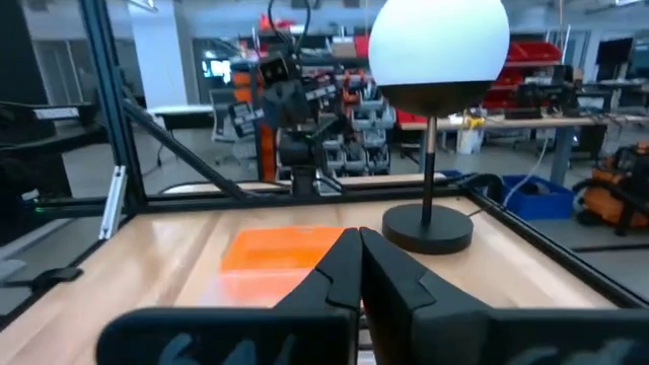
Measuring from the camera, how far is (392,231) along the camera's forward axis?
1.835 feet

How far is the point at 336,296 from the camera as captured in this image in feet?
0.20

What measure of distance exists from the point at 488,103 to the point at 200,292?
135.54 inches

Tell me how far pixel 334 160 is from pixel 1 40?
2.62 metres

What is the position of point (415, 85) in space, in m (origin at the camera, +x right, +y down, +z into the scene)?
(0.124, -0.136, 0.451)

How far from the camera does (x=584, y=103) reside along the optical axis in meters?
3.18

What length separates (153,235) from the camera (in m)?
0.62

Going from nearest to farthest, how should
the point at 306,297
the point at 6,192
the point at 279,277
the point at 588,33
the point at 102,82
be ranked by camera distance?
the point at 306,297 → the point at 279,277 → the point at 102,82 → the point at 6,192 → the point at 588,33

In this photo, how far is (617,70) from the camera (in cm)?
344.1

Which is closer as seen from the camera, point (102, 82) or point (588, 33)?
point (102, 82)

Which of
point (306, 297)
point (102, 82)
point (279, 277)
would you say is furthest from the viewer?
point (102, 82)

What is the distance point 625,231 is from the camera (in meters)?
2.35

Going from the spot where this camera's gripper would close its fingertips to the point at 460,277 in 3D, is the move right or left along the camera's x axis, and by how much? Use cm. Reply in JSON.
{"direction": "right", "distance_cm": 18.1}

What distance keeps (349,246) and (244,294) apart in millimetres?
388

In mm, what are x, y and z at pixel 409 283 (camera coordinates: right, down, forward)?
(17, 20, 67)

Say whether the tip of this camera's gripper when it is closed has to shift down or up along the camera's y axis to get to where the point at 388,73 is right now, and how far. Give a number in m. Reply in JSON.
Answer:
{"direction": "up", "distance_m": 0.178}

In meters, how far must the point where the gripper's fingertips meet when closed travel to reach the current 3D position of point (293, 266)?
0.41

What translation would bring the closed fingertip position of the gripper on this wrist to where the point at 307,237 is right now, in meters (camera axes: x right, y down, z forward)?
(-0.041, 0.072, 0.442)

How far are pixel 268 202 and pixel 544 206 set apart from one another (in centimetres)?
264.5

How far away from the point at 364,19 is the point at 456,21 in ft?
14.70

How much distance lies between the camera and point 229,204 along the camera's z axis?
74.0 centimetres

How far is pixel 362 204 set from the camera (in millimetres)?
746

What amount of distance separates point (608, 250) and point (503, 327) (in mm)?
2875

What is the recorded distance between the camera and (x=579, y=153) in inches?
137.80

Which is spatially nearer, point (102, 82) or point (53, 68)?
point (102, 82)

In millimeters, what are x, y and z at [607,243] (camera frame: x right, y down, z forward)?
(1974, 419, 2267)
